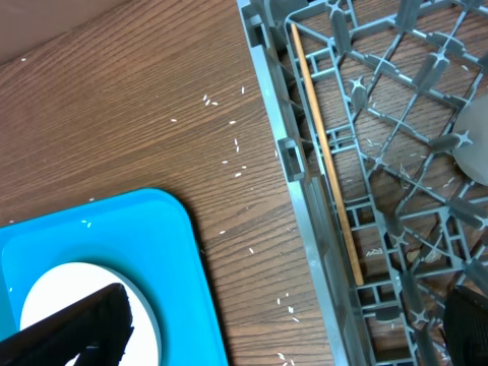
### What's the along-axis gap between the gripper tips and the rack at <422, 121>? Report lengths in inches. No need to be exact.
approx. 8 inches

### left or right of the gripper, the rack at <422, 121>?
right

